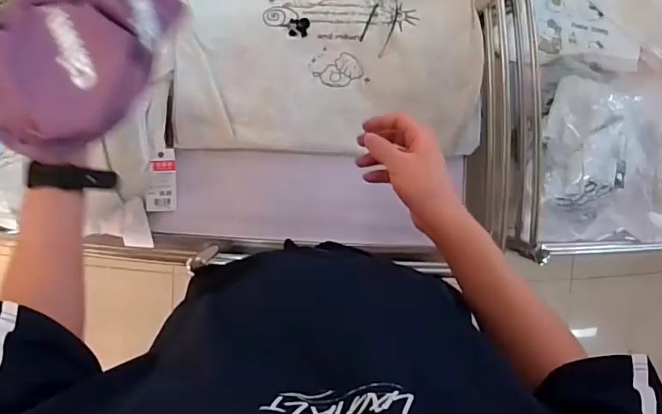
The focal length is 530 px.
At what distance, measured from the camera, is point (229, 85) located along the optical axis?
73.2 cm

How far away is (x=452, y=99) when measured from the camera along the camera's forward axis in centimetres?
70.9

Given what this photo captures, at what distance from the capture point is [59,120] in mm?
373

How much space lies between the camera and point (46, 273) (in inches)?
16.39

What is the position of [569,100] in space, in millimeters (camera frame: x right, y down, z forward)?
(333, -131, 654)

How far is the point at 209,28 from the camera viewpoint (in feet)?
2.373

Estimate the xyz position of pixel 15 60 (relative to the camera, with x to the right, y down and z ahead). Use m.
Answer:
(-0.269, -0.124, 0.379)

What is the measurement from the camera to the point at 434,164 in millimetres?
507

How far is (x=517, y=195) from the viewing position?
0.694 metres

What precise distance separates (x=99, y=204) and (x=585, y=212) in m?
0.699

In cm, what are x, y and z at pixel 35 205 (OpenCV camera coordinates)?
(-25.9, 0.3, 41.1)

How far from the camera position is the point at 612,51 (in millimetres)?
730

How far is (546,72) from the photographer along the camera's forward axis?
2.406 ft
